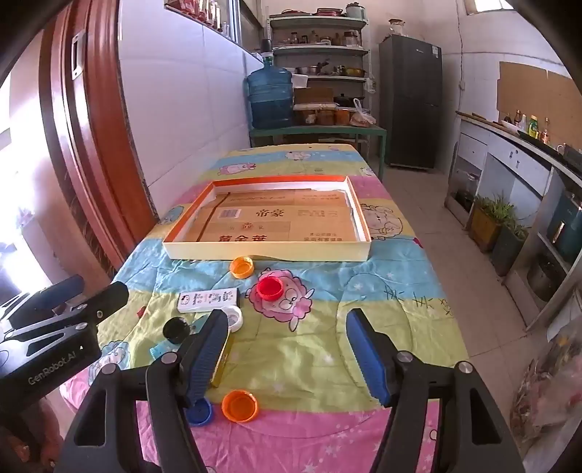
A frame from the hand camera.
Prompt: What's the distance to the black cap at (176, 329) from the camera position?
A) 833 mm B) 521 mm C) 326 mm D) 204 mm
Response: D

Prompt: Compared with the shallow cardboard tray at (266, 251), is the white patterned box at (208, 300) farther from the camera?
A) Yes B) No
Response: B

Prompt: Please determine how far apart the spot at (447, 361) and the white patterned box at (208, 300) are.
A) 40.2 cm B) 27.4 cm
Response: B

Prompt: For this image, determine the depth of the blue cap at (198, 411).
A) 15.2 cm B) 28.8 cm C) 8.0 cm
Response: A

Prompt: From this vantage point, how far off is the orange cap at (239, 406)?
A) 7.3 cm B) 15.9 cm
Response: B

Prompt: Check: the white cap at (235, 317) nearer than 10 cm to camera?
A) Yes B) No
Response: B

